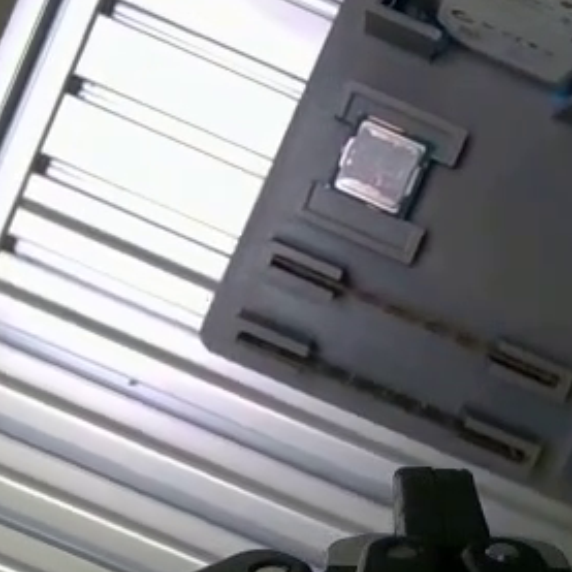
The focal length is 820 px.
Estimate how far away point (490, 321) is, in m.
0.371
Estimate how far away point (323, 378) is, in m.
0.371
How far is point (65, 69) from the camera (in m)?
0.370
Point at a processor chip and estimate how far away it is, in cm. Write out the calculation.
Pixel: (380, 166)
Endpoints: (343, 148), (418, 183)
Size in the image = √((418 − 343)² + (183 − 148)²) = 83 px
True size ≈ 3.6 cm
Depth = focal length × true size / size in the image = 820 × 3.6 / 83 = 35.6 cm
